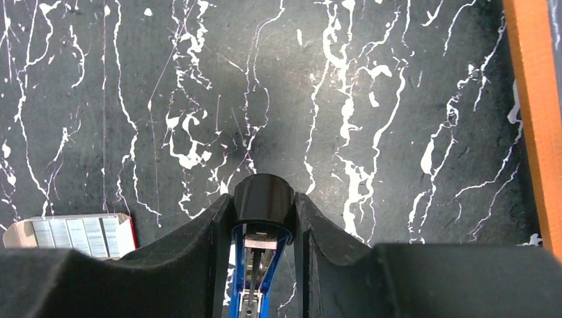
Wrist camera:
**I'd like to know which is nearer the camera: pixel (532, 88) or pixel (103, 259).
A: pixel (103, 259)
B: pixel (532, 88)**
B

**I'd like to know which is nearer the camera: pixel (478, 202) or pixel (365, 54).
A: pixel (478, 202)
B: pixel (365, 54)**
B

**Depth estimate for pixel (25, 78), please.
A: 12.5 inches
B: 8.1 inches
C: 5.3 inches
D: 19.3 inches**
B

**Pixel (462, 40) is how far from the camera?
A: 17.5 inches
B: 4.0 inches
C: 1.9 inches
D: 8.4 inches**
D

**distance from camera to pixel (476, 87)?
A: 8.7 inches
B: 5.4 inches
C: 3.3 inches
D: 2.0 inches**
A

